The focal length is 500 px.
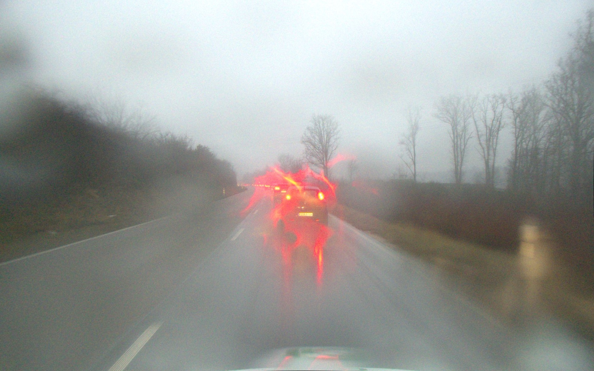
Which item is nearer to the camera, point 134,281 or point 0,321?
point 0,321

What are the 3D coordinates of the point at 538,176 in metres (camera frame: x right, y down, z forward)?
(3.24, -0.07, 6.84)

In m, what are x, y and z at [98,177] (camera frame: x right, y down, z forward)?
(-11.19, -0.27, 27.52)

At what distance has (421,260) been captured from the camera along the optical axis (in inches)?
410

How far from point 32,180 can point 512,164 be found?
18850 millimetres

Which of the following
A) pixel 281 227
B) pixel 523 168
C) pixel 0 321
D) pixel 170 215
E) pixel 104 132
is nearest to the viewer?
pixel 0 321

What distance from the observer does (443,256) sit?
1068 cm

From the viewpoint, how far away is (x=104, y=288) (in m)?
7.35

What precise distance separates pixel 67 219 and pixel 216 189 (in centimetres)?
3801

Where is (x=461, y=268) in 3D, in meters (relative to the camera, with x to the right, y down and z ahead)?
(2.97, 1.53, 9.29)

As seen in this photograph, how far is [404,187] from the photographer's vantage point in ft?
116

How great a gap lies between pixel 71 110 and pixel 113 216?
18.9 feet

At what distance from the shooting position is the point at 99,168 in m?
28.3

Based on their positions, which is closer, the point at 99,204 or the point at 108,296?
the point at 108,296

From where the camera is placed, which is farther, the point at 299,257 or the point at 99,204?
the point at 99,204

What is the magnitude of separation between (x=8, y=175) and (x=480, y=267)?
54.1 feet

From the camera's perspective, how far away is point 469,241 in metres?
18.7

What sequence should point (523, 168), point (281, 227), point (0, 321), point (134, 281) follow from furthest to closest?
point (281, 227) → point (134, 281) → point (523, 168) → point (0, 321)

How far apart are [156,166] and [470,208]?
99.3 feet

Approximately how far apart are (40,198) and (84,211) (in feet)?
7.43

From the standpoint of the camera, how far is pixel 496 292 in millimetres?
7267

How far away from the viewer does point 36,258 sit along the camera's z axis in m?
10.6

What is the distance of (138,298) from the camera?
22.0 feet
